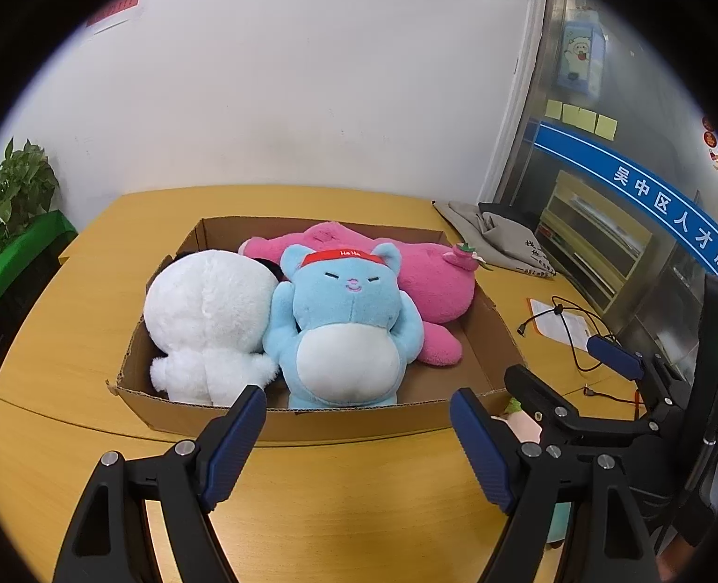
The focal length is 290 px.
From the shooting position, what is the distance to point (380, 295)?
270 millimetres

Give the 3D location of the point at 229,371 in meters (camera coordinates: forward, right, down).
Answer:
(0.233, -0.117, 0.071)

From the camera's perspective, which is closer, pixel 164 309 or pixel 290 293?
pixel 164 309

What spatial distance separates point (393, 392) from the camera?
0.897 feet

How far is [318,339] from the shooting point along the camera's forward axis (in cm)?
24.7

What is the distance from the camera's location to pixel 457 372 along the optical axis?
1.183 ft

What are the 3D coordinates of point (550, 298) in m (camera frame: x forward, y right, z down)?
(0.586, 0.467, 0.010)

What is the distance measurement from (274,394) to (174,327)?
0.130 metres

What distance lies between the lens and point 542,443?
0.091 metres

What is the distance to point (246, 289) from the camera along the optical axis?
0.253 metres

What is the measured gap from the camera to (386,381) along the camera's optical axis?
0.256 m

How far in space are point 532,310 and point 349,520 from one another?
52.3 centimetres

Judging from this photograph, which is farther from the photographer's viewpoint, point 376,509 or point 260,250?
point 260,250

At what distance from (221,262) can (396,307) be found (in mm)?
178

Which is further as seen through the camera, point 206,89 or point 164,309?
point 206,89

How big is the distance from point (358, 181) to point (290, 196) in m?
0.231

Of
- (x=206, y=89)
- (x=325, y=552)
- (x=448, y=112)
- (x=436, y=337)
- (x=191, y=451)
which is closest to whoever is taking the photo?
(x=191, y=451)

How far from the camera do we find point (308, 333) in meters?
0.255

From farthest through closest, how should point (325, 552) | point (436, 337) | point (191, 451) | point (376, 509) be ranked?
point (436, 337) → point (376, 509) → point (325, 552) → point (191, 451)

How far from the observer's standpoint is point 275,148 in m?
0.744

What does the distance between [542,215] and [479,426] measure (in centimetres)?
100.2

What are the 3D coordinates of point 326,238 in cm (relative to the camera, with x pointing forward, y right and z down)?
(36.6, -4.2, -6.8)

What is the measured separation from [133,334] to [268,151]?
693 mm
